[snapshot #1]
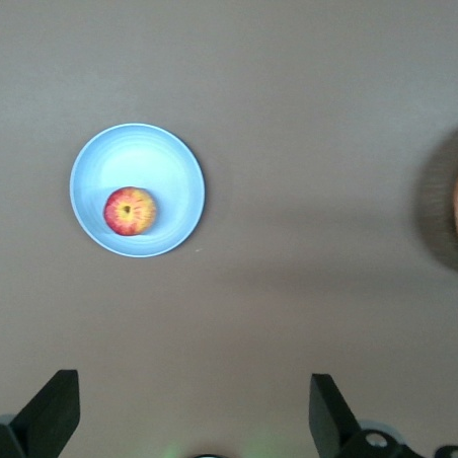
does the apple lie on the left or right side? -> left
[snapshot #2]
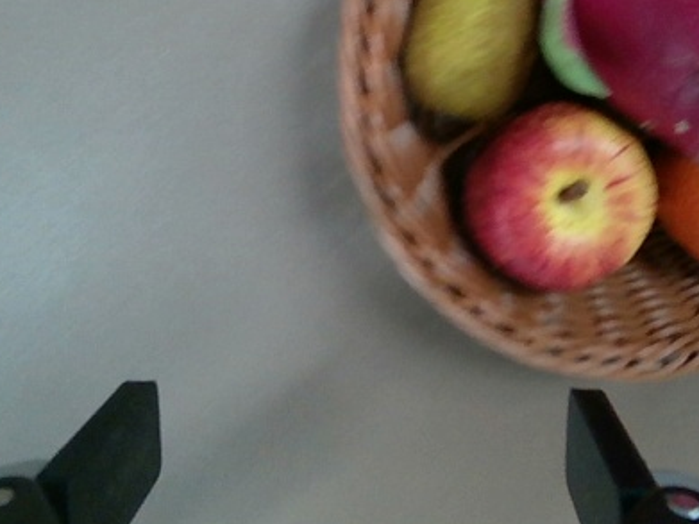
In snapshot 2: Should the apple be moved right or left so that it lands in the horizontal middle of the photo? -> left
